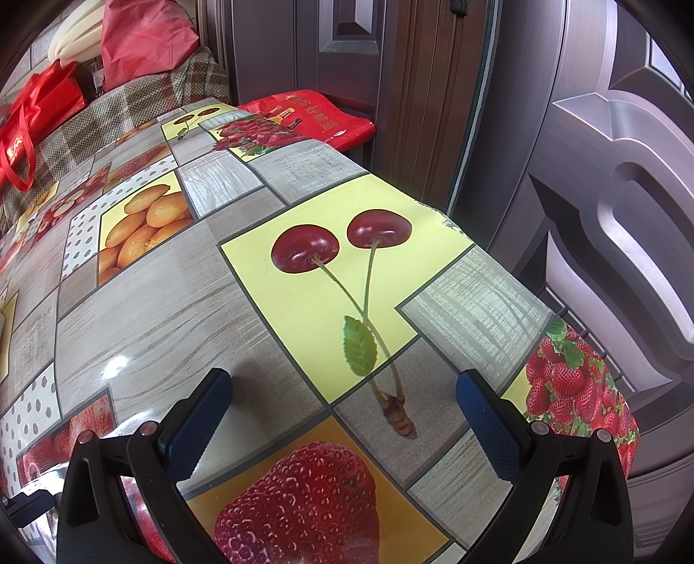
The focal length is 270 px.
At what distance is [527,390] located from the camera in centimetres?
10.2

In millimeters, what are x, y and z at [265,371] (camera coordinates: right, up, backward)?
(-36, -34, -114)

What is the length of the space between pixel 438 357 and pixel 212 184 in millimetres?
214

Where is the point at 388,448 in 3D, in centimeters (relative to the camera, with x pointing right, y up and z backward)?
(1.8, -6.2, -9.5)

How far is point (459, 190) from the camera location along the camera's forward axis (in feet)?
0.979

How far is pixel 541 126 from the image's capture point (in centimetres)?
22.8

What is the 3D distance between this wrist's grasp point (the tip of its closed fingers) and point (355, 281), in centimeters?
4.5

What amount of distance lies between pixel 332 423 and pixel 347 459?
0.055 ft

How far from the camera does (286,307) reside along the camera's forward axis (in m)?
0.132

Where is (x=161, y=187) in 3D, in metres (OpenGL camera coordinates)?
(-0.180, 0.106, -0.203)

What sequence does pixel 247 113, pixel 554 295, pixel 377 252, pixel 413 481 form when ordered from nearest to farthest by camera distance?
pixel 413 481 < pixel 377 252 < pixel 247 113 < pixel 554 295

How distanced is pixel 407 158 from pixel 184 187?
271mm

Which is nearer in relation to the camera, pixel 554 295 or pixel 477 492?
pixel 477 492

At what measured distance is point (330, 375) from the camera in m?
0.112

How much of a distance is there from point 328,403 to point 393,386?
0.092 ft

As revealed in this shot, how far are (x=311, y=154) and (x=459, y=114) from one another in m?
0.168

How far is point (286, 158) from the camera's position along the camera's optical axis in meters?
0.211

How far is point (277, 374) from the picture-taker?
0.113 meters

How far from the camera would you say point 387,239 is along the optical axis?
0.510 ft

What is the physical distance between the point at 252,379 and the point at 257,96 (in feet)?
2.436

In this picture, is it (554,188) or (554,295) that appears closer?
(554,188)

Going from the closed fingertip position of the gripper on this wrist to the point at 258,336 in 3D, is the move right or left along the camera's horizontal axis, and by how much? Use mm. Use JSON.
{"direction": "left", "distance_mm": 43}

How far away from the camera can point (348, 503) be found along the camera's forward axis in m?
0.081

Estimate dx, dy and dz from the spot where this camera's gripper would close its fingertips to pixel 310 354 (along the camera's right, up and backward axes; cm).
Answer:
(-1.7, 1.0, 1.1)

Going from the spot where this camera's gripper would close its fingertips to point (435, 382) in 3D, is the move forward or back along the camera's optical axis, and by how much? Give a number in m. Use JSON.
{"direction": "back", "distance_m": 0.020}

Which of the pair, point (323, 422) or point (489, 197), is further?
point (489, 197)

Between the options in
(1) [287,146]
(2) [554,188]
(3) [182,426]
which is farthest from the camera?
(2) [554,188]
